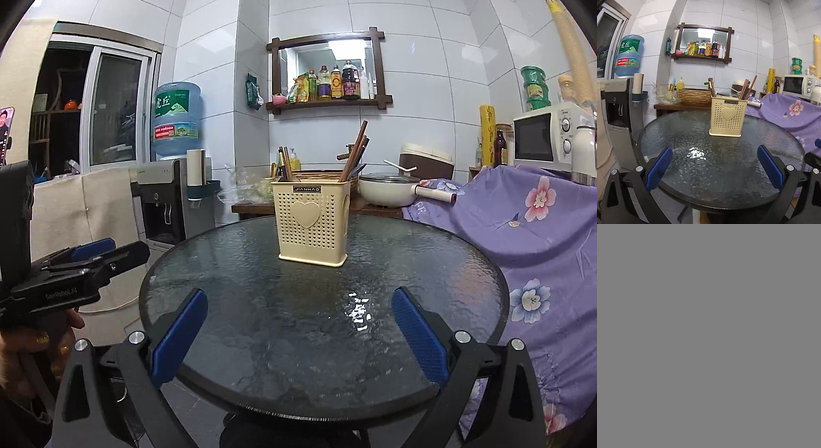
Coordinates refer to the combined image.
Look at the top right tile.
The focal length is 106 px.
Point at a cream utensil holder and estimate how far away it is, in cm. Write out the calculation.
Position in the image: (727, 118)
Edges: (726, 136), (729, 97)
Size in pixels = √((729 − 726)² + (136 − 97)²) = 39 px
Physical size ≈ 16.0 cm
Distance = focal length × physical size / size in pixels = 106 × 16.0 / 39 = 43.5 cm
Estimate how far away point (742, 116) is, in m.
0.412
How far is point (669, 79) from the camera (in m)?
1.239
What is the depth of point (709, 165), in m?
0.260
